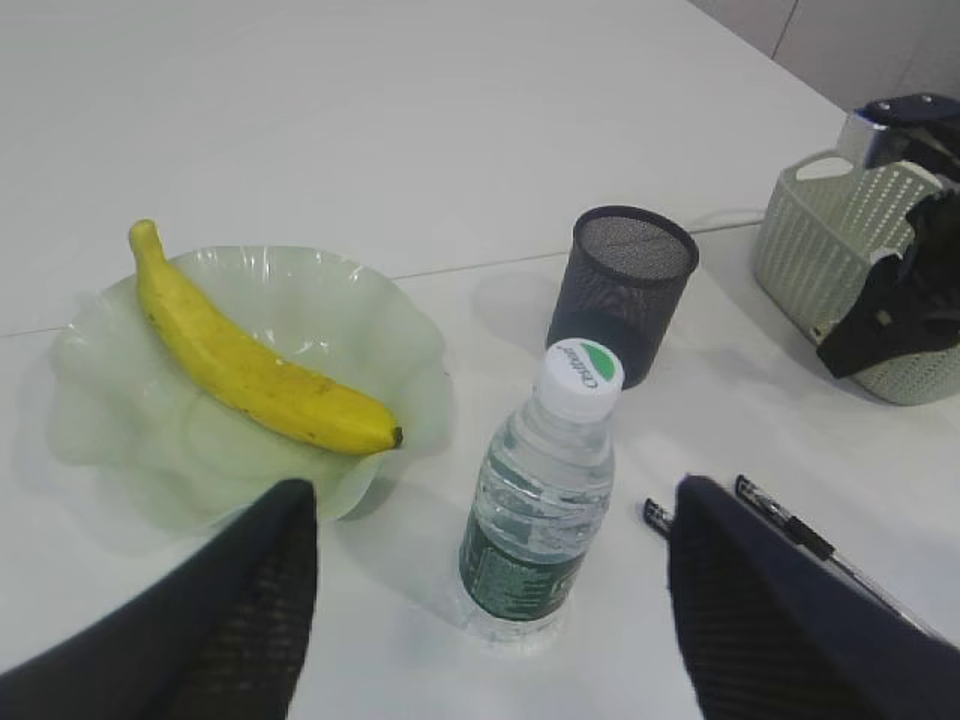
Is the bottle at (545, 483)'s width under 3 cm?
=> No
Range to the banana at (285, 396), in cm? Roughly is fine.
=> 43
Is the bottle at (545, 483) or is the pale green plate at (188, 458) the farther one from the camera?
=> pale green plate
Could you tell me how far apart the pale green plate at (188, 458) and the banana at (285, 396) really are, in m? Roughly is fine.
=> 0.07
